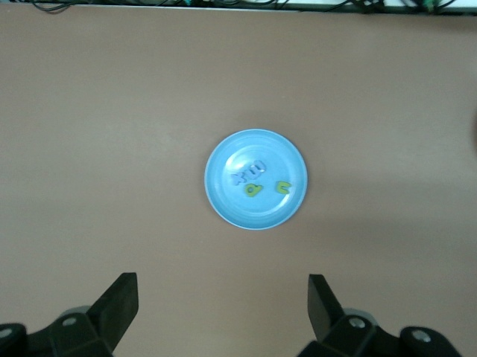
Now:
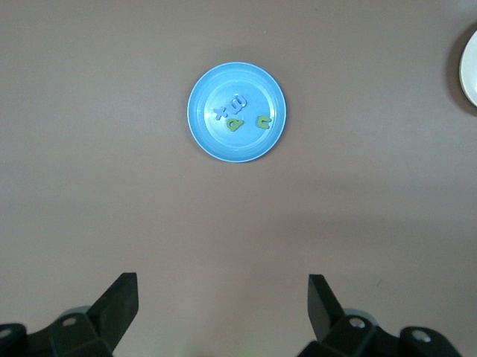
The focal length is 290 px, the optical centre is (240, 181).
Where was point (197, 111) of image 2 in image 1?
[215, 176]
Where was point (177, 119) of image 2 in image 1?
[194, 183]
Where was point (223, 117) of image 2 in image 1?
[241, 183]
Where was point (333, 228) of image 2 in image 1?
[356, 298]
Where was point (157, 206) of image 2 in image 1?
[172, 271]
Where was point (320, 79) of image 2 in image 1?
[342, 145]
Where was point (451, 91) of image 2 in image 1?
out of view
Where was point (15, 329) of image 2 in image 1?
on the gripper
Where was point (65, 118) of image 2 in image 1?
[83, 180]
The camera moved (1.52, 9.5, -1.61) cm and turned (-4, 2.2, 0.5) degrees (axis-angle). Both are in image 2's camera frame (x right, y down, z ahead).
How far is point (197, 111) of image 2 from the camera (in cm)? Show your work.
Same point in image 1: (215, 176)
Lens distortion: small
Corrected for the turn = (215, 176) rotated by (4, -2.2, -0.5) degrees = (203, 156)
Disparity in y = 156 - 111 = 45 px
Pixels from centre = 156 - 181 = -25 px
Depth = (focal length * move down - pixels from centre * move ahead) / disparity = (290 * 9.5 - (-25) * (-1.61)) / 45 = (2755 - 40.25) / 45 = 2714.75 / 45 = 60.3 cm
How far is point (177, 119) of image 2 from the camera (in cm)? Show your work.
Same point in image 1: (194, 183)
Lens distortion: small
Corrected for the turn = (194, 183) rotated by (4, -2.2, -0.5) degrees = (182, 163)
Disparity in y = 163 - 119 = 44 px
Pixels from centre = 163 - 181 = -18 px
Depth = (focal length * move down - pixels from centre * move ahead) / disparity = (290 * 9.5 - (-18) * (-1.61)) / 44 = (2755 - 28.98) / 44 = 2726.02 / 44 = 62.0 cm
